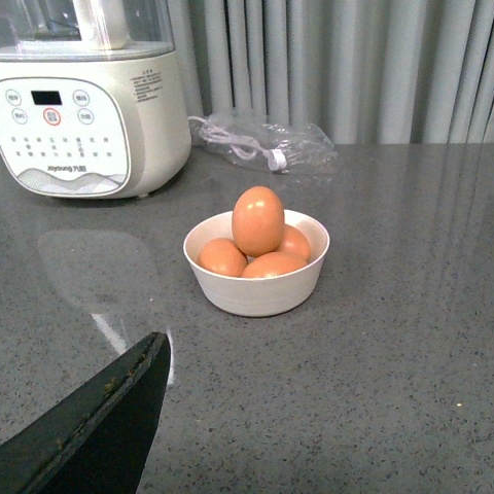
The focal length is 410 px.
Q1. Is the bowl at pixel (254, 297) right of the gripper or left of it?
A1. Left

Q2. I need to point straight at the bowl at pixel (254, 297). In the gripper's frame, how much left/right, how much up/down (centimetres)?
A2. Left 3.8 centimetres, then down 11.0 centimetres

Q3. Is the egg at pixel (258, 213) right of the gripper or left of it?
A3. Left

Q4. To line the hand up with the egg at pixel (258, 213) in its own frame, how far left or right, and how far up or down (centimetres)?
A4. Left 3.7 centimetres, then down 6.4 centimetres

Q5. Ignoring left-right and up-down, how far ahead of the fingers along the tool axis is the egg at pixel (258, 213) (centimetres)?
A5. About 21.5 centimetres

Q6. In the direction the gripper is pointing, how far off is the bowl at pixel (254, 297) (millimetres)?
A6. About 168 millimetres

